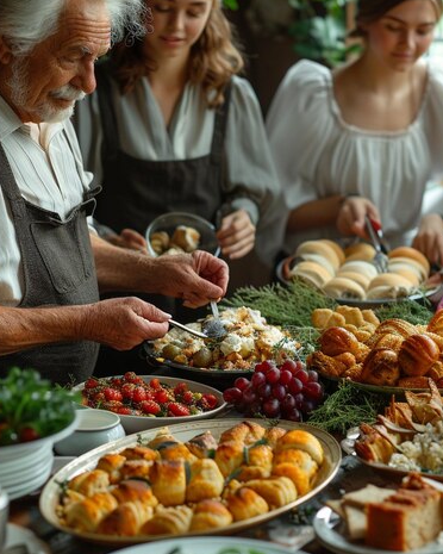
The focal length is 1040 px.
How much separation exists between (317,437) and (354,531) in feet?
1.38

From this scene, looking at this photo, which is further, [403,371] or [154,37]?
[154,37]

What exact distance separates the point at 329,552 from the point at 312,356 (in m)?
0.80

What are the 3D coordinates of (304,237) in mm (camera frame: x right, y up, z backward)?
(346, 164, -4360)

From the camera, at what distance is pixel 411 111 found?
14.4 ft

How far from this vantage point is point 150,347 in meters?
2.85

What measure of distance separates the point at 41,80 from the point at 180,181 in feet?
4.59

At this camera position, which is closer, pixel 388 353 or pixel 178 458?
pixel 178 458

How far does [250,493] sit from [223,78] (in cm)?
238

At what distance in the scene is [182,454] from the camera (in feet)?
6.58

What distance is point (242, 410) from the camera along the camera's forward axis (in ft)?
7.81

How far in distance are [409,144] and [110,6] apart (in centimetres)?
205

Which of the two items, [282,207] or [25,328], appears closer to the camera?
[25,328]

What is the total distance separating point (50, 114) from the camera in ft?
8.57

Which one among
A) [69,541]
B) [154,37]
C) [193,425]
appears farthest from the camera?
[154,37]

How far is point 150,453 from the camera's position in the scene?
2.02 meters

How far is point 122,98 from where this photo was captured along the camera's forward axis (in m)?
3.88

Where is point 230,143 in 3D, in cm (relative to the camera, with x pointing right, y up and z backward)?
(3, 51, -399)

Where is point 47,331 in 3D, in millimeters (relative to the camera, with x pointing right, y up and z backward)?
(-412, -129, -2459)

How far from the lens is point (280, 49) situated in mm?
5593

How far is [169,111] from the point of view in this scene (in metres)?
3.94

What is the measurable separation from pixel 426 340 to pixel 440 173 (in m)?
2.18

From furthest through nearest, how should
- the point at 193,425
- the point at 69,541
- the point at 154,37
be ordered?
the point at 154,37
the point at 193,425
the point at 69,541
